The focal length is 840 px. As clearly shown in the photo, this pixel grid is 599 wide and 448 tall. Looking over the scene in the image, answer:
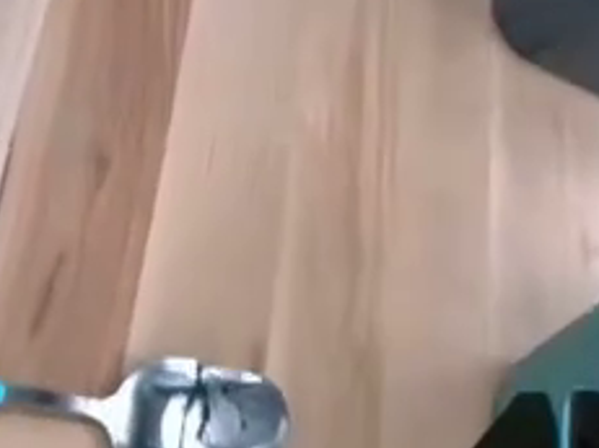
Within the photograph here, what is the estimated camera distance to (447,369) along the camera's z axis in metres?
0.312

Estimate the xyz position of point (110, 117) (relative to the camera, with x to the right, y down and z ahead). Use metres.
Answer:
(-0.058, -0.034, 0.294)

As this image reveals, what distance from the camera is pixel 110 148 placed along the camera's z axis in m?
0.290

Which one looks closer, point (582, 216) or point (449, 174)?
point (449, 174)

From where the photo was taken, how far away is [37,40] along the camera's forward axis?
0.294 meters

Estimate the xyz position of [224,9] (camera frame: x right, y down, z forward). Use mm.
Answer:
(-25, -79, 330)

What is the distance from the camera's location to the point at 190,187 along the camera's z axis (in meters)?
0.296

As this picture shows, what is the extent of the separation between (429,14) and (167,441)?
22.4 cm

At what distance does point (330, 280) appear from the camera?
1.003ft

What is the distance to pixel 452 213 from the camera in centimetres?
34.2

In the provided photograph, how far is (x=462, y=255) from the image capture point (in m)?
0.336

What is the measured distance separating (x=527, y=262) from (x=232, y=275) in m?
0.132

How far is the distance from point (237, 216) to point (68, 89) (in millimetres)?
65

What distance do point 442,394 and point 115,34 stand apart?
169 millimetres

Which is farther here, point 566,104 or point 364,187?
point 566,104

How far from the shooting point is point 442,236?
335 millimetres

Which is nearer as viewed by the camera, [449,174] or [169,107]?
[169,107]

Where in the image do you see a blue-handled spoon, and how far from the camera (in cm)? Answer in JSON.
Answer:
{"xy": [182, 425], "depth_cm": 25.2}
